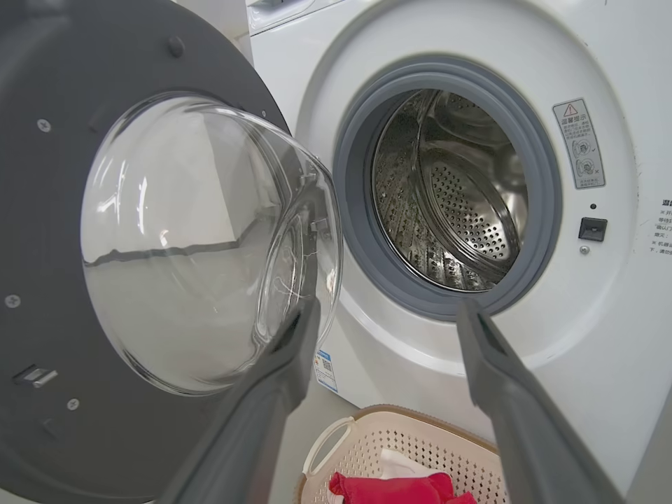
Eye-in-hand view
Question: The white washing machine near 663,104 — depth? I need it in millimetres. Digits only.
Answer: 226

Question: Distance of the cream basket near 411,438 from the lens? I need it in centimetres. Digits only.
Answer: 53.0

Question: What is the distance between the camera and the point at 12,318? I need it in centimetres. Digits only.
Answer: 19.9

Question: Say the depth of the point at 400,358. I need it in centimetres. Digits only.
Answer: 54.1

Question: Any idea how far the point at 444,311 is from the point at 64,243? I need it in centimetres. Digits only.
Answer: 41.2

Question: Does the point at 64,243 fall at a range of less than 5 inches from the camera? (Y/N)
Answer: N

